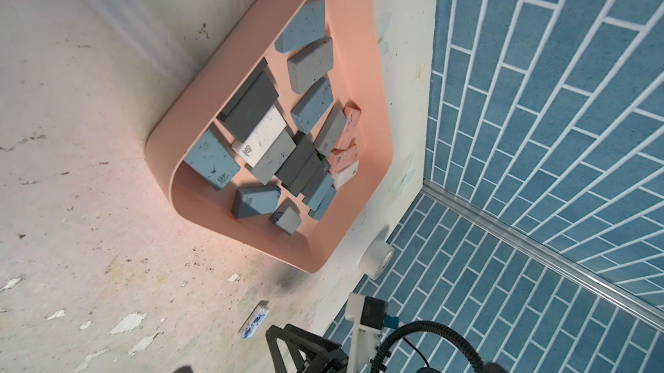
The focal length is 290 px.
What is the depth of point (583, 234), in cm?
62.9
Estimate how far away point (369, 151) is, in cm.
39.4
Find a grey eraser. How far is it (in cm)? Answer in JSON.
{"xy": [310, 63], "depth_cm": 23.0}
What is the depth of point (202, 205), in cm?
21.3
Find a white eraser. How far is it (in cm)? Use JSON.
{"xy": [253, 148], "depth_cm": 22.6}
